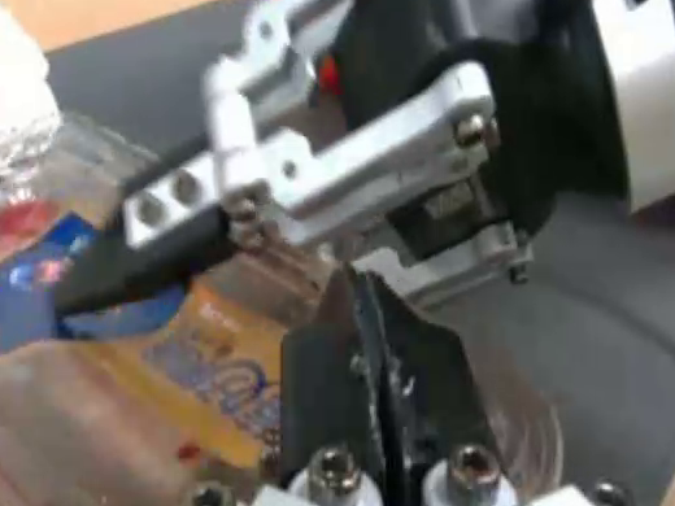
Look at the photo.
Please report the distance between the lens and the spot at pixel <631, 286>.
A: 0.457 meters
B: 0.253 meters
B
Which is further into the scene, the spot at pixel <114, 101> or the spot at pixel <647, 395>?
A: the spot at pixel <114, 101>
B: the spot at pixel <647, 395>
A
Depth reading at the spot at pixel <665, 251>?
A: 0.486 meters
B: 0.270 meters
B
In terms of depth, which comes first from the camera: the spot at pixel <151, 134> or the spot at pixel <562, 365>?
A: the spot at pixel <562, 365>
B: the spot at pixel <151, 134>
A
